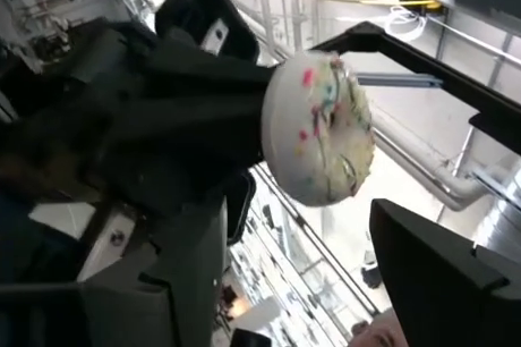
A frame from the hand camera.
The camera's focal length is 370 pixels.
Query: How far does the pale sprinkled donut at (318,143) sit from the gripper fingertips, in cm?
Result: 2.2
